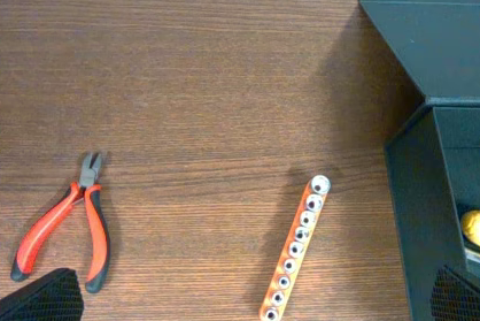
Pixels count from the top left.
Must the jaws be moved left so they line up with the red-handled pliers seen at (83,189)? yes
how far forward must the claw go to be level with the red-handled pliers seen at (83,189)
Measure in mm. 184 millimeters
